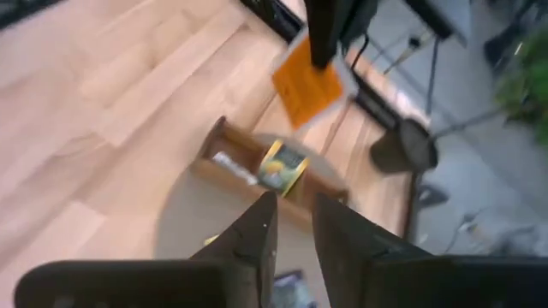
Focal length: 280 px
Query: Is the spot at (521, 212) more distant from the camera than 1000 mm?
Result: Yes
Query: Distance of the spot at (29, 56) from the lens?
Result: 352 mm
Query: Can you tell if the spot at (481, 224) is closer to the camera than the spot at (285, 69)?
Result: No
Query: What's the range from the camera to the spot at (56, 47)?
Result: 371 mm
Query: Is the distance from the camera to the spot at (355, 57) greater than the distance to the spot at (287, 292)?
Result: Yes
